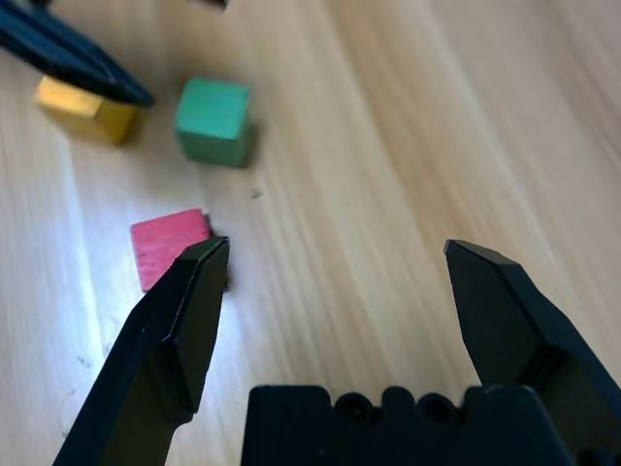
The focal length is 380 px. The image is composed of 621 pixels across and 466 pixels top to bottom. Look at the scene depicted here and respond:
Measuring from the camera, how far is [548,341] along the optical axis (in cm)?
7.8

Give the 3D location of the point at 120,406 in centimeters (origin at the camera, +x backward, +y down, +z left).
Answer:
(-6.4, 2.9, 3.1)

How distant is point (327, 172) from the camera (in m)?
0.280

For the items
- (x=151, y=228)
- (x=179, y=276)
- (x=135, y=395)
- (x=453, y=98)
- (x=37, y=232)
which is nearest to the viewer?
(x=135, y=395)

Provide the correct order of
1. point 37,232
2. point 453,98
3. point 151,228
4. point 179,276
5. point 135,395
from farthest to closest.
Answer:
point 453,98 > point 37,232 > point 151,228 > point 179,276 > point 135,395

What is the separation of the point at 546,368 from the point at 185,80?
29.4 centimetres

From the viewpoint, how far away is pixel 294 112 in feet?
0.961

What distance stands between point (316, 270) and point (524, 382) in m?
0.176

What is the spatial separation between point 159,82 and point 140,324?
26.0cm

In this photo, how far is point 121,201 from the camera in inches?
10.22

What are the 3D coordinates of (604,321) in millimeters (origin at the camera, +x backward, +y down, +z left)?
(-253, 60, -200)

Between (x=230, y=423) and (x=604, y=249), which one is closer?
(x=230, y=423)

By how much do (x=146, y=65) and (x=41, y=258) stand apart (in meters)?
0.160

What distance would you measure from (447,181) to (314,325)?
0.145 meters

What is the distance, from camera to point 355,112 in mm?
297

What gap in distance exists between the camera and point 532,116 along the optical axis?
1.007ft

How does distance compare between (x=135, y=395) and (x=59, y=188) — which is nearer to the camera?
(x=135, y=395)

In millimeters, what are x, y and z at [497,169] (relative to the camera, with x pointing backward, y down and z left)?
(-289, -48, -146)

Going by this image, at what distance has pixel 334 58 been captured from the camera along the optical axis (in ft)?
1.020

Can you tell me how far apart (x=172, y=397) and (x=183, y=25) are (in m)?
0.309

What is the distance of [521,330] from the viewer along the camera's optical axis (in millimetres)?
86

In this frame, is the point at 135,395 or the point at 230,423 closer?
the point at 135,395

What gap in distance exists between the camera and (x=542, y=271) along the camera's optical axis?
264 millimetres
